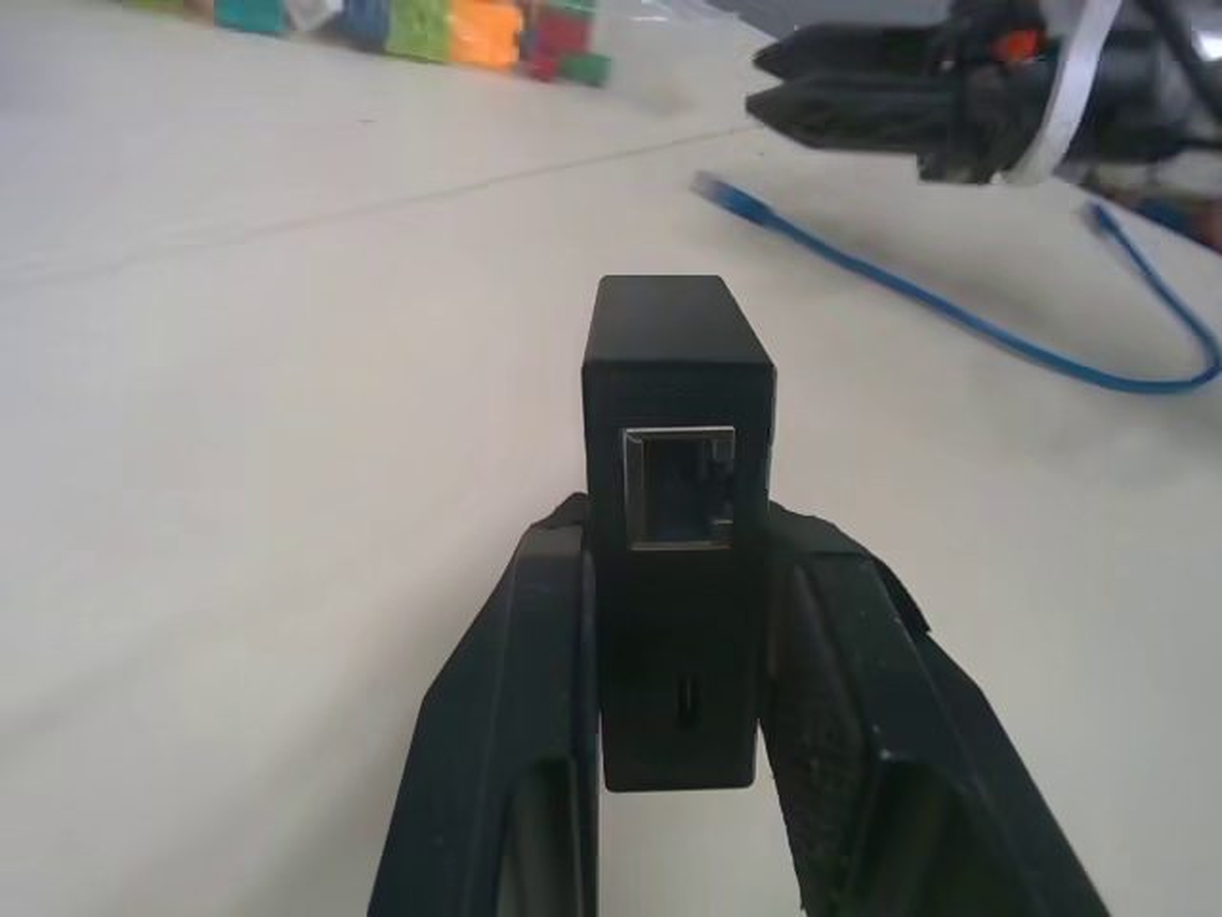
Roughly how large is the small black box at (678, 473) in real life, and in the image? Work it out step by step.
Real size ≈ 6.8 cm
Opposite edges: (678, 277), (678, 788)
Apparent size = 788 − 277 = 511 px
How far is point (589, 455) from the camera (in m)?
0.08
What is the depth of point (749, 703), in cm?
8.7
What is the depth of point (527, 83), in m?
0.44
